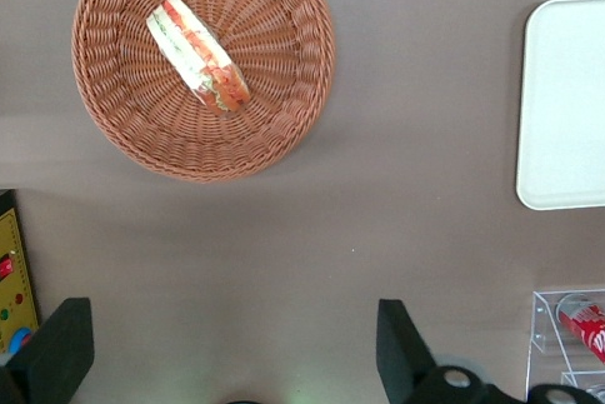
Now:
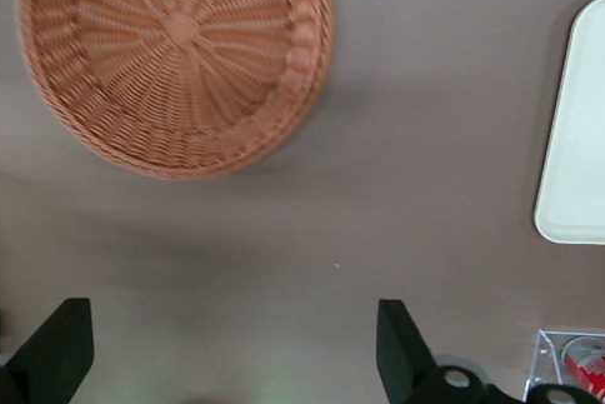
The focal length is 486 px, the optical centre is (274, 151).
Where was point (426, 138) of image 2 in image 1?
[418, 130]
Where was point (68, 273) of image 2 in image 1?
[113, 281]
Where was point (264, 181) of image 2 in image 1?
[284, 181]
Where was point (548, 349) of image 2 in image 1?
[543, 307]
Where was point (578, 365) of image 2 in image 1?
[570, 317]
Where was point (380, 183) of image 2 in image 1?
[383, 172]
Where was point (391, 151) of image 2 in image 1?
[390, 144]
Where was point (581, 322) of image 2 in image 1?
[569, 280]
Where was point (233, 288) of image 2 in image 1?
[262, 280]
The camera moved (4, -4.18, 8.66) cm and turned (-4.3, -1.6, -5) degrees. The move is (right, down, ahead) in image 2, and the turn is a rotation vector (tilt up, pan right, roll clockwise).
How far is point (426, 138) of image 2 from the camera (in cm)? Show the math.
Match in image 1: (418, 130)
Lens distortion: small
With the camera's turn undone = (418, 130) rotated by (4.3, 1.6, 5) degrees = (437, 106)
Shift in y = 106 − 138 = -32 px
Pixels from centre = 106 − 151 = -45 px
Depth = (focal length × move down − pixels from centre × move ahead) / shift = (486 × (-4.18) − (-45) × 8.66) / (-32) = (-2031.48 − (-389.7)) / (-32) = -1641.78 / (-32) = 51.3 cm
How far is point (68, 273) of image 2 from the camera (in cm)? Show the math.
Match in image 1: (113, 281)
Lens distortion: small
With the camera's turn undone = (113, 281) rotated by (4.3, 1.6, 5) degrees = (121, 228)
Shift in x = 121 − 68 = 53 px
Pixels from centre = 121 − 274 = -153 px
Depth = (focal length × move right − pixels from centre × move ahead) / shift = (486 × 4 − (-153) × 8.66) / 53 = (1944 − (-1324.98)) / 53 = 3268.98 / 53 = 61.7 cm
